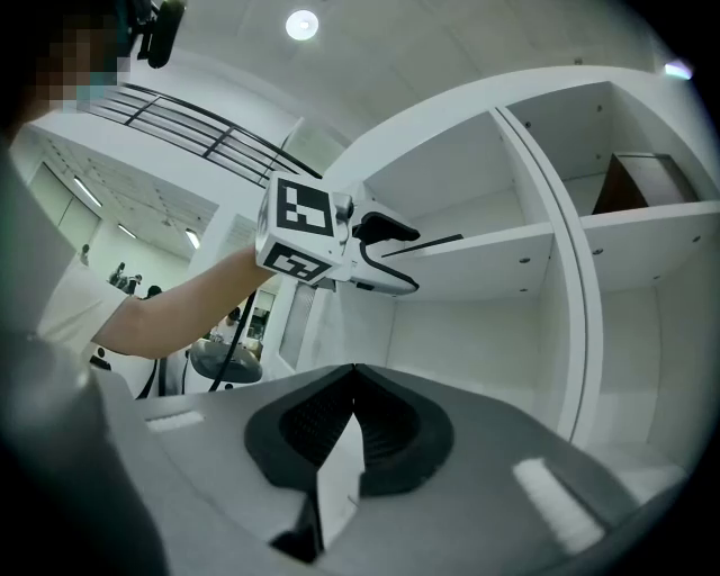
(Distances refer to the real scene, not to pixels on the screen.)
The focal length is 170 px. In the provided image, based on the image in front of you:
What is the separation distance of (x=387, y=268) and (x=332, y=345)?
0.265 m

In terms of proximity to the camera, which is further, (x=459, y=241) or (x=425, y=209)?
(x=425, y=209)

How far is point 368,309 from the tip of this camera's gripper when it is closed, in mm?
365

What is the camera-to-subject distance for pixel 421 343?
1.428 ft

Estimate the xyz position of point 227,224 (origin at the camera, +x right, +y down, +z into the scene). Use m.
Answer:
(-1.426, -0.654, 1.530)

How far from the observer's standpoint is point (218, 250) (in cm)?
149.4

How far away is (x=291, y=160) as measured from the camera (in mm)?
2263

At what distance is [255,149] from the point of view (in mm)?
2015

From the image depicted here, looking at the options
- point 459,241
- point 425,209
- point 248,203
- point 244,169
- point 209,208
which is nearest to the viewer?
point 459,241

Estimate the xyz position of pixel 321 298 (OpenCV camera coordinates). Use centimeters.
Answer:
(-9.1, 3.5, 40.4)

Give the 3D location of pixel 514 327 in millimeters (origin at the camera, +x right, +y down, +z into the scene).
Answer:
(331, 93, 281)

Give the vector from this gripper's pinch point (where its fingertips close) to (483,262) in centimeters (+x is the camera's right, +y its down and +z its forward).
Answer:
(18.9, -8.5, 10.8)

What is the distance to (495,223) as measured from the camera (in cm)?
38.1

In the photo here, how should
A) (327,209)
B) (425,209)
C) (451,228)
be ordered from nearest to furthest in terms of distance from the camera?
(327,209) < (451,228) < (425,209)

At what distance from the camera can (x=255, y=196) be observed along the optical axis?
68.98 inches

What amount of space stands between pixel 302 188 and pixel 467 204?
0.544 metres

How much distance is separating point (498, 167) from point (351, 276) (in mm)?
502

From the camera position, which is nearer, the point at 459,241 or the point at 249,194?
the point at 459,241

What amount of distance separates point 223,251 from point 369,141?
2000 millimetres

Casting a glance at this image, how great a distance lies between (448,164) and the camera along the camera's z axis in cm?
37.5

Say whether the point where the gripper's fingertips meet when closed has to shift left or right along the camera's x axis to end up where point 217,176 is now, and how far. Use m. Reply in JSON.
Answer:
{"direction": "left", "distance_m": 1.624}

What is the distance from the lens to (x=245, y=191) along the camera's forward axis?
1665 mm

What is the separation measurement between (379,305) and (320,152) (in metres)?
4.042

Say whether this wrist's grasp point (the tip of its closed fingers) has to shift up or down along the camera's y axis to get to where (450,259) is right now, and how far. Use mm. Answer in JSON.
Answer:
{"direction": "up", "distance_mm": 90}

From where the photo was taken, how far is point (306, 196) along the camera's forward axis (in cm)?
14.1

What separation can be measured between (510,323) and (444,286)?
17.2 cm

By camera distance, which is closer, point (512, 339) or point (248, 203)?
point (512, 339)
